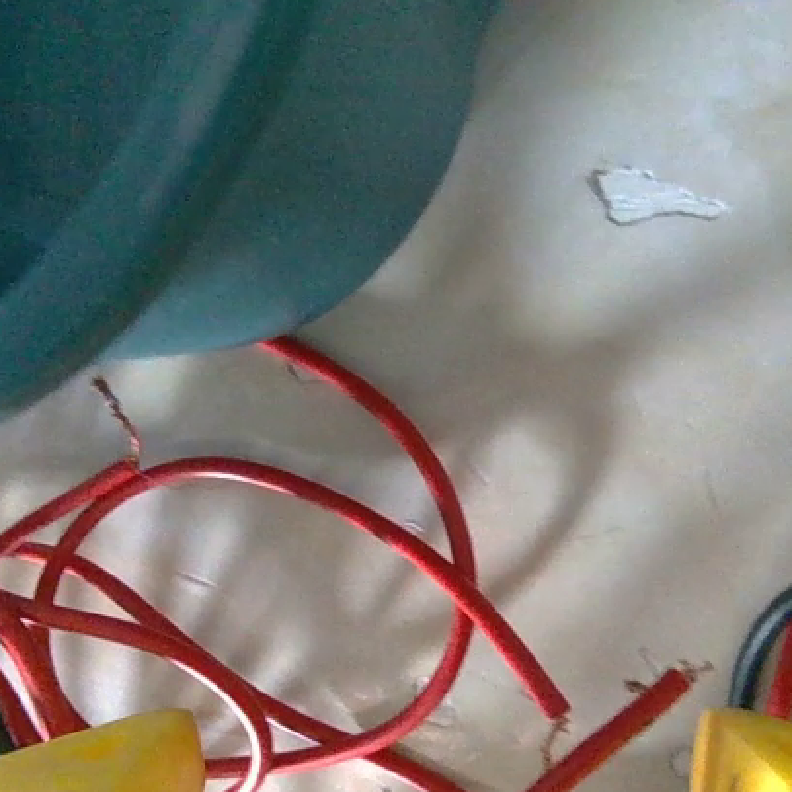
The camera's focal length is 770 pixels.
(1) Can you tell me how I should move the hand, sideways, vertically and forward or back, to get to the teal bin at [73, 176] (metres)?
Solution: The fingertips need to go 0.060 m left, 0.060 m up and 0.063 m forward.
